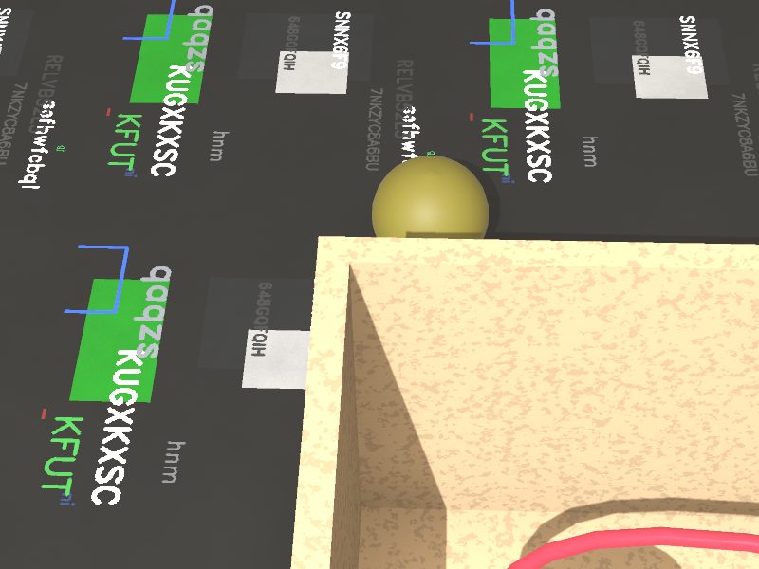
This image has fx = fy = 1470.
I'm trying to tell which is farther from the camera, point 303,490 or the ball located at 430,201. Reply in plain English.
That would be the ball located at 430,201.

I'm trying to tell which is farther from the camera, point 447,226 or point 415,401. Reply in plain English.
That would be point 447,226.

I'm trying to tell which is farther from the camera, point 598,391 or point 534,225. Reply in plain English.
That would be point 534,225.

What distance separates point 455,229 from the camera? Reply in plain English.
Close to 68.8 cm.

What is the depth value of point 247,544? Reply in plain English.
About 63.3 cm.

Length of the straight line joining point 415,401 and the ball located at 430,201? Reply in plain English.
I get 13.9 cm.

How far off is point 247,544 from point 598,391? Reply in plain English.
About 17.2 cm, straight-line.

